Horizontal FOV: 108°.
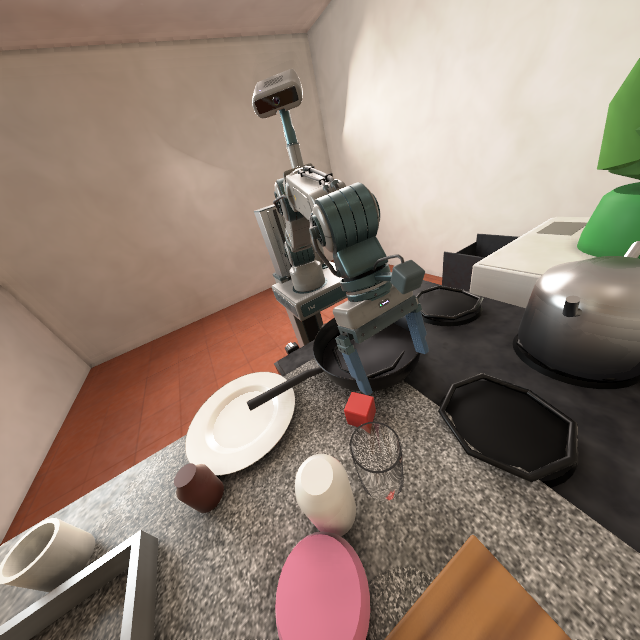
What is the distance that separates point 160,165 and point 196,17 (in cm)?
127.5

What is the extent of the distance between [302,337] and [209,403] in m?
0.773

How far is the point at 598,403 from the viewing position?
0.414 meters

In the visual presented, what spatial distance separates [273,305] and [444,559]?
9.776ft

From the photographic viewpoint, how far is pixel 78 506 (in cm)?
46.8

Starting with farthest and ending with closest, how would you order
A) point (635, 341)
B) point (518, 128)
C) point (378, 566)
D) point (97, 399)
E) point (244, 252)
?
point (244, 252), point (97, 399), point (518, 128), point (635, 341), point (378, 566)

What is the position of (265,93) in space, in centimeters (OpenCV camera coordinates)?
(-18.4, -76.3, 77.7)

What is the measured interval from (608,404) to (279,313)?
269.9 cm

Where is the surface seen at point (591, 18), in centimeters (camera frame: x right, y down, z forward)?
(141.5, -157.1, 120.2)

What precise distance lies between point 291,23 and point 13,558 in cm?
414.4

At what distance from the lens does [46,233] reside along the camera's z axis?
2287 mm

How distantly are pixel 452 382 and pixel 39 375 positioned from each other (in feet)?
11.066

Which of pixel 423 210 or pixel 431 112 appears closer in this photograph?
pixel 431 112

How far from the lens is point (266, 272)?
11.664ft

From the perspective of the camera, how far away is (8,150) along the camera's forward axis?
200.1 cm

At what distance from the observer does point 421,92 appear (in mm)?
2009

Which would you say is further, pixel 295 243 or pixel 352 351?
pixel 295 243

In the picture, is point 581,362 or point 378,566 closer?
point 378,566

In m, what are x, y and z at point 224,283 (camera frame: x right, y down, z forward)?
(-1.368, -0.523, 3.306)

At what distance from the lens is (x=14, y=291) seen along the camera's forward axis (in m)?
2.323

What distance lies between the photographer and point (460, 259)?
185.1cm

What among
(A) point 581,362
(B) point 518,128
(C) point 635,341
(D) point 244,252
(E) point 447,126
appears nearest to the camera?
(C) point 635,341

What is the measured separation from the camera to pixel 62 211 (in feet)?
7.499
